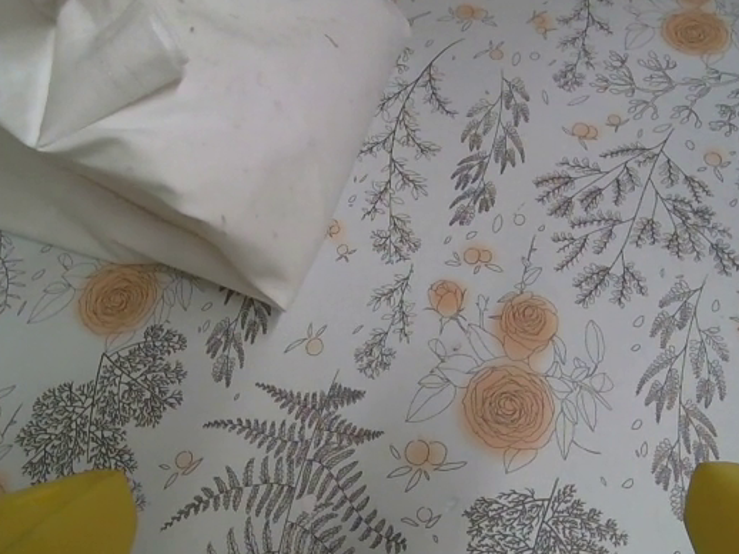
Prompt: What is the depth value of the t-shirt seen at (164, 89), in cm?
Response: around 21.9 cm

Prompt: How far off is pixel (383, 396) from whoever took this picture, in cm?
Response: around 24.3 cm

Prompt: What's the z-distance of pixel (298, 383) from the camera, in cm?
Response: around 25.0 cm

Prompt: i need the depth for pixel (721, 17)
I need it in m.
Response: around 0.329 m

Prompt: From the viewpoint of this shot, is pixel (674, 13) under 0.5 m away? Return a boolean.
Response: true

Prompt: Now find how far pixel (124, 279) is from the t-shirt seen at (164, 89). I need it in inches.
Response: around 4.3 in

